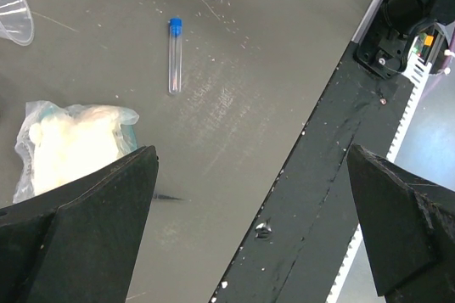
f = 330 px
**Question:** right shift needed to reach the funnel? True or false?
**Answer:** false

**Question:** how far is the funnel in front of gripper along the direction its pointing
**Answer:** roughly 0.164 m

